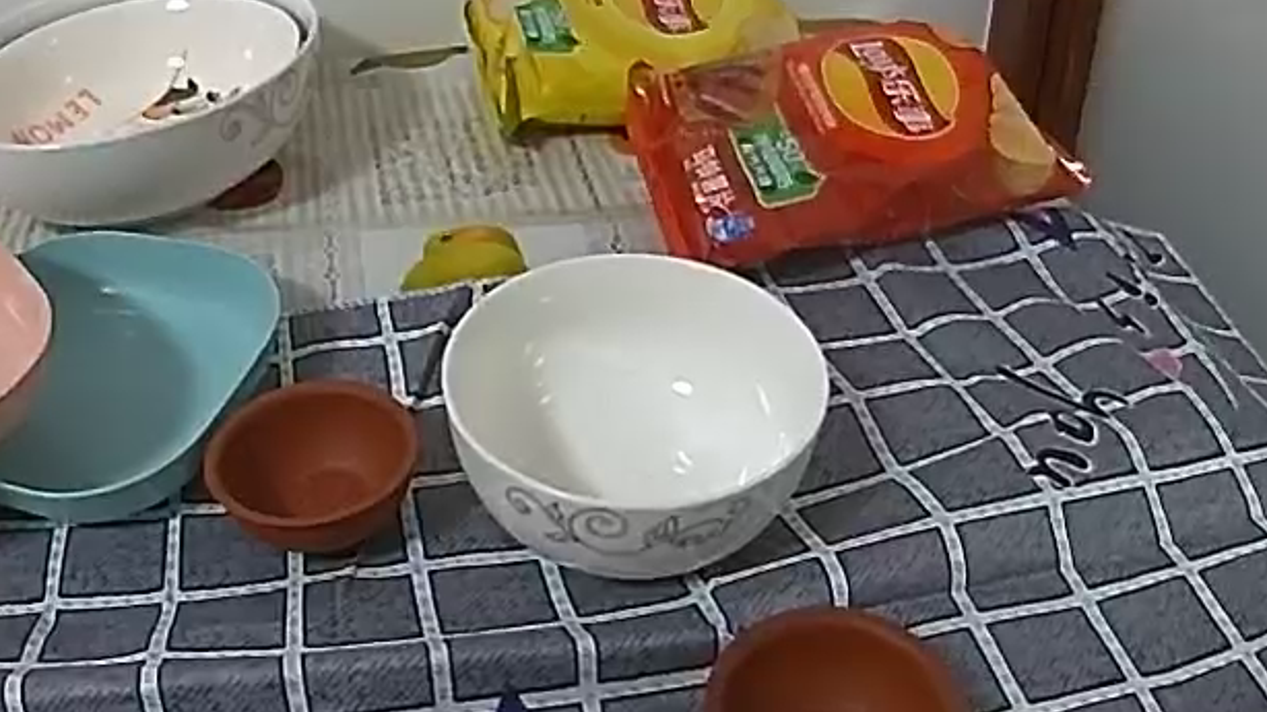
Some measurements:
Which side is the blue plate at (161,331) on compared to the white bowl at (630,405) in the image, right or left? left
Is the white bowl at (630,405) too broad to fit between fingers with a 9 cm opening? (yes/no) yes
